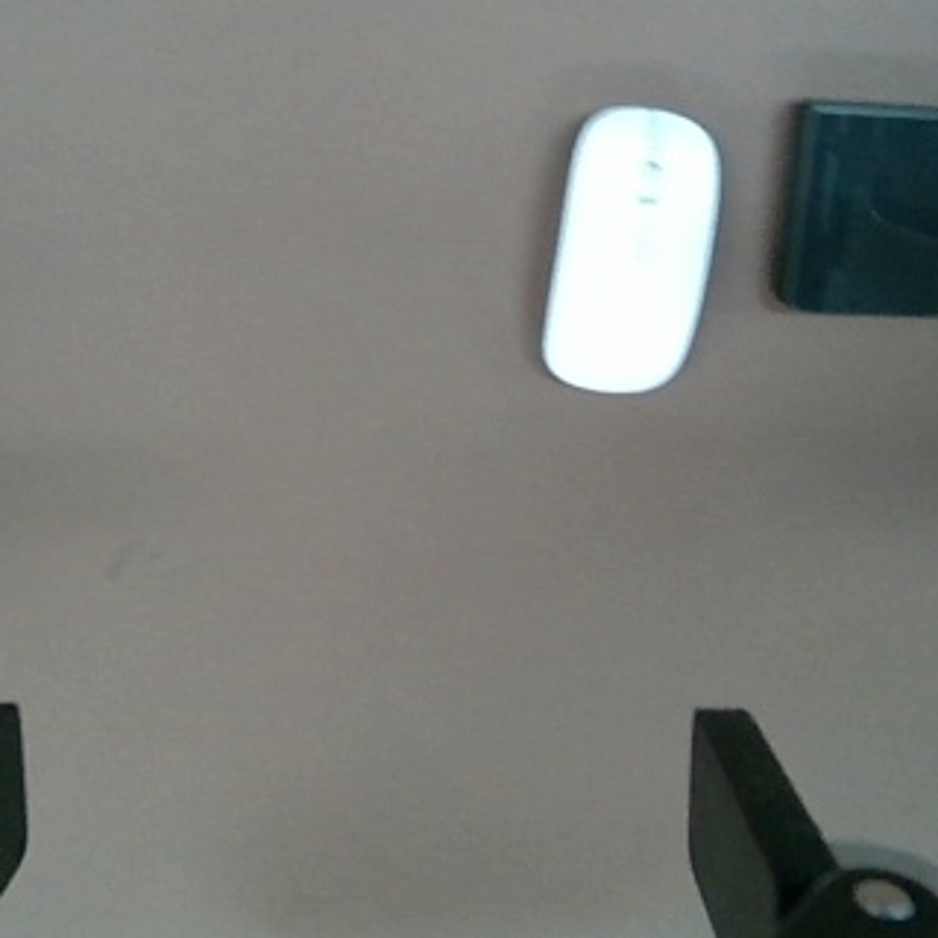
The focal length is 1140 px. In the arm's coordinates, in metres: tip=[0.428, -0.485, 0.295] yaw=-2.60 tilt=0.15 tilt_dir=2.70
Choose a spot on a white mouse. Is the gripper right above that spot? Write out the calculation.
White mouse: pixel (643, 168)
Spot straight below the gripper: (339, 339)
Error right in the image: about 0.116 m
Error up in the image: about 0.067 m
Image right, in the arm's axes = (cos(yaw), sin(yaw)) = (cos(-2.60), sin(-2.60)) = (-0.857, -0.516)
Image up, in the arm's axes = (-sin(yaw), cos(yaw)) = (0.516, -0.857)
Move = error right * image right + error up * image up = 0.116 * (-0.857, -0.516) + 0.067 * (0.516, -0.857) = (-0.065, -0.117) m
New position = tip + move = (0.428, -0.485) + (-0.065, -0.117) = (0.363, -0.602) m
Distance to move = sqrt((-0.065)^2 + (-0.117)^2) = 0.134 m
Lined up (within 0.02 m)? 0.134 >= 0.02, so no
